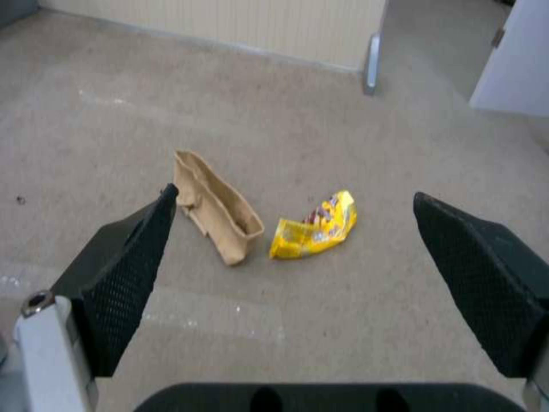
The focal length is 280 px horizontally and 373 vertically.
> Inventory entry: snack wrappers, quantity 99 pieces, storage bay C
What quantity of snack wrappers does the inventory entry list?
99 pieces
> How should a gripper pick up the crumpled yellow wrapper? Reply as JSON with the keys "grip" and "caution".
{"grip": "close gently across its middle", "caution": "it looks light and flexible, so avoid squeezing hard"}
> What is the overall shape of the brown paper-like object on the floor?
Long, with an open hollow
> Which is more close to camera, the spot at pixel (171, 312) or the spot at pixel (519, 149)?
The spot at pixel (171, 312)
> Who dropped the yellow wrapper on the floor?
The photo doesn't show who dropped it, so I can't tell.
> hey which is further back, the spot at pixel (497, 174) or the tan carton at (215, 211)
The spot at pixel (497, 174)
